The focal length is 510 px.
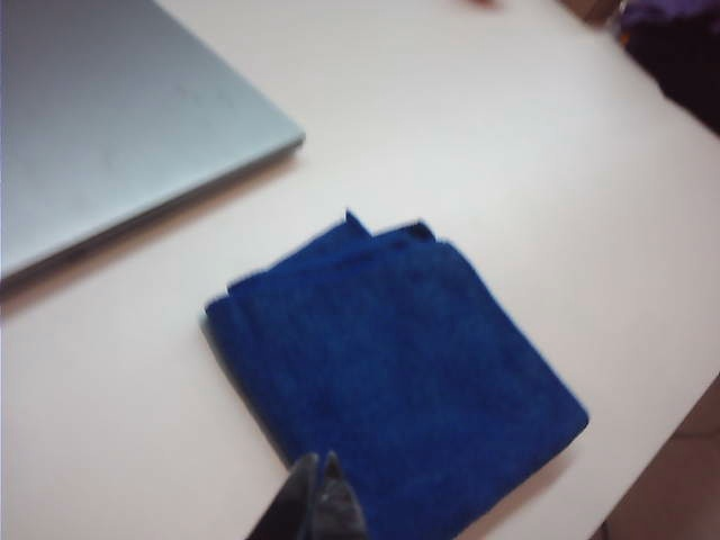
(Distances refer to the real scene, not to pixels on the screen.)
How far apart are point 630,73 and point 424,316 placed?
0.612 m

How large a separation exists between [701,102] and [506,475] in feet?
2.192

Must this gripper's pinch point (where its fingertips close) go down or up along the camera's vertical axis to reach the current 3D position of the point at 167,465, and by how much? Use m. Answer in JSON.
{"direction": "down", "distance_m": 0.043}

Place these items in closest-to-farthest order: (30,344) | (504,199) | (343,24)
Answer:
(30,344) → (504,199) → (343,24)

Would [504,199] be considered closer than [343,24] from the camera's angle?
Yes

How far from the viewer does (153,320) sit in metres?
0.253

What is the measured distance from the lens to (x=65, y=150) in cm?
27.5

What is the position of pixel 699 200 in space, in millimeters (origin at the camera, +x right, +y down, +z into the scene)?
(354, -76, 552)

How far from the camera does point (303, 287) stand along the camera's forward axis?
0.896 feet

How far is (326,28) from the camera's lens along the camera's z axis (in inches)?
19.48

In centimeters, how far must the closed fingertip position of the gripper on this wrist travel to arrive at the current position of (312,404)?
14.8

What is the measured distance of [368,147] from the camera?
40.4 cm

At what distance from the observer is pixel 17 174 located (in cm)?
25.6

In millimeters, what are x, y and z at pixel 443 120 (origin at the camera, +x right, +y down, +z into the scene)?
(68, -138, 468)

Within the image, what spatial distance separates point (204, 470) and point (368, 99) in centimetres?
33.4

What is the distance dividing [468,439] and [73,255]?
215 mm

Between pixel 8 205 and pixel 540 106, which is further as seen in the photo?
pixel 540 106

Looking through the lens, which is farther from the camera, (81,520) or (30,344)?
(30,344)

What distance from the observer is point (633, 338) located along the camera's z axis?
37.5 cm

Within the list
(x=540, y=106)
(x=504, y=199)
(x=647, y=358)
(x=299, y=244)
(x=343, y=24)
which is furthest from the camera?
(x=540, y=106)

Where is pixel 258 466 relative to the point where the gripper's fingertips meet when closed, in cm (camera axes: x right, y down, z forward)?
(-4.0, 4.9, 13.3)

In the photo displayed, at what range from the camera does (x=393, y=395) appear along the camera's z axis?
0.847 feet

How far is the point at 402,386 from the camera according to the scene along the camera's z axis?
0.263 metres

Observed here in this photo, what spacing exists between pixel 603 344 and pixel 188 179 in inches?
11.60

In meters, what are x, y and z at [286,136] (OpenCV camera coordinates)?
(-0.057, -0.092, 0.347)

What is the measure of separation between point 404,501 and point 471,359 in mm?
89

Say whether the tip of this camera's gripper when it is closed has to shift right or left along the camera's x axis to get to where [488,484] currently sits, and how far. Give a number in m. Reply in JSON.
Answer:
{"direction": "right", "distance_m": 0.066}
